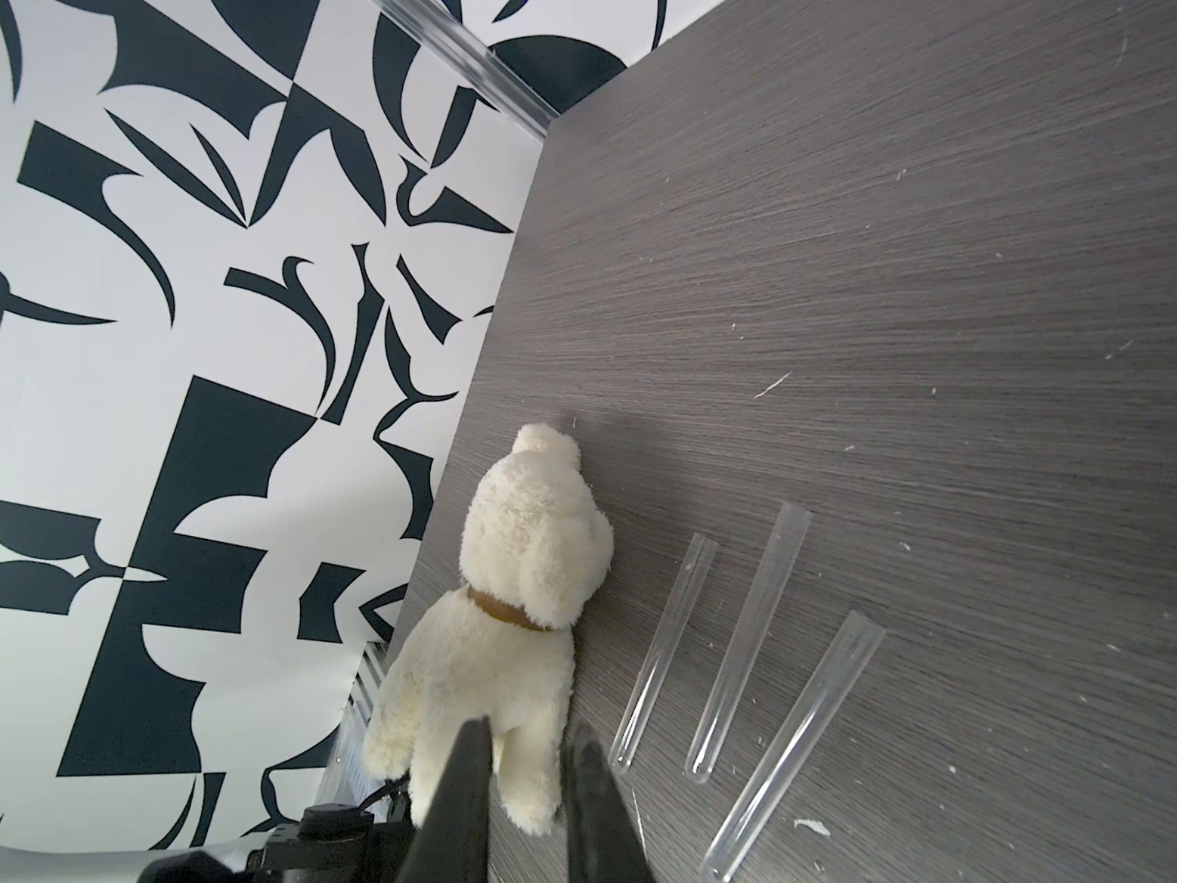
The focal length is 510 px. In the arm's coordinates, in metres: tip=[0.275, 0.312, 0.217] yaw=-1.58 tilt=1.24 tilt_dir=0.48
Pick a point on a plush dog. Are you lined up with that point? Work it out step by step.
Plush dog: at (513, 596)
Spot straight below the gripper: (964, 766)
Gap right in the picture ≈ -0.183 m
Gap up in the picture ≈ 0.086 m
Picture right, in the arm's axes = (cos(yaw), sin(yaw)) = (cos(-1.58), sin(-1.58)) = (-0.009, -1.000)
Picture up, in the arm's axes = (-sin(yaw), cos(yaw)) = (1.000, -0.009)
Move = gap right × picture right + gap up × picture up = -0.183 × (-0.009, -1.000) + 0.086 × (1.000, -0.009) = (0.088, 0.182) m
Target = tip + move = (0.275, 0.312) + (0.088, 0.182) = (0.363, 0.494) m
Length of the move = √(0.088² + 0.182²) = 0.202 m
Lined up (within 0.02 m)? 0.202 ≥ 0.02, so no
